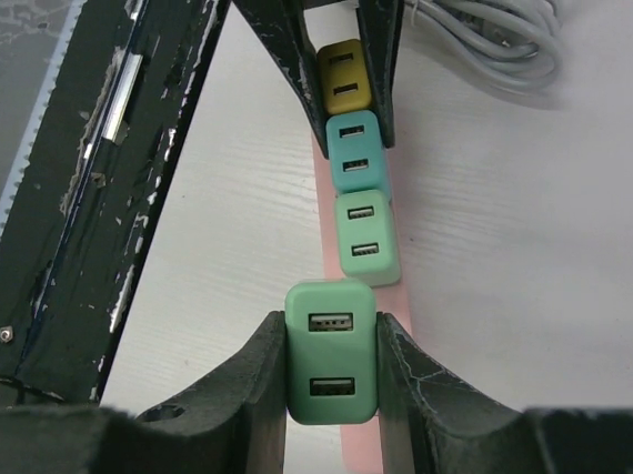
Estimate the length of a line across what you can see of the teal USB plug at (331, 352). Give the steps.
True span ≈ 4.0 cm
Opposite edges: (330, 281), (332, 423)
Span in the image = √((332 − 330)² + (423 − 281)²) = 142 px
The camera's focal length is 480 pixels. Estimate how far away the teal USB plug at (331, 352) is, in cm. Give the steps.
Distance from the camera = focal length × true span / span in the image = 480 × 4.0 / 142 = 13.5 cm
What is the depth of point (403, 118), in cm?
31.0
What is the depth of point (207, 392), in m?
0.09
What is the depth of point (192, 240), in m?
0.32
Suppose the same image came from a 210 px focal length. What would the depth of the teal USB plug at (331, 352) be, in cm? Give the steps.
Distance from the camera = focal length × true span / span in the image = 210 × 4.0 / 142 = 5.9 cm
